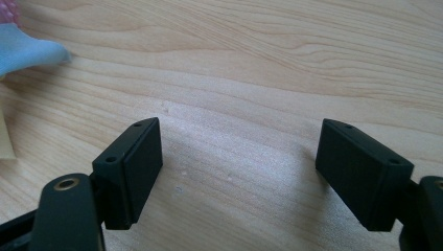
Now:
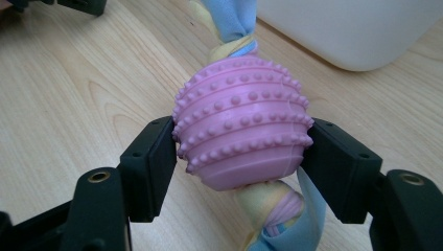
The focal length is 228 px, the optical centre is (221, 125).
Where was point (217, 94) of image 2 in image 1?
out of view
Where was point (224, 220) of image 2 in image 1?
out of view
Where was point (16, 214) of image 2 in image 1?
out of view
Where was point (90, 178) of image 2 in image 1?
on the gripper
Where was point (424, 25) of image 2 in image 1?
out of view
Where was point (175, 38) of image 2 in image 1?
out of view
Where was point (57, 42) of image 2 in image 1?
out of view
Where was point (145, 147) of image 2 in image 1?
on the gripper
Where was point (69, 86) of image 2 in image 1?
out of view
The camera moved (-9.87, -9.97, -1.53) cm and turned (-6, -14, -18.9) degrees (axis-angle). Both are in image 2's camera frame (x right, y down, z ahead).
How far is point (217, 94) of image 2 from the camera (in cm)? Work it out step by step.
In image 1: out of view, so can't triangulate
Depth by eye ≈ 8.1 cm
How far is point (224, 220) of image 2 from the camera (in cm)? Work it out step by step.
In image 1: out of view, so can't triangulate
Depth by eye ≈ 14.7 cm
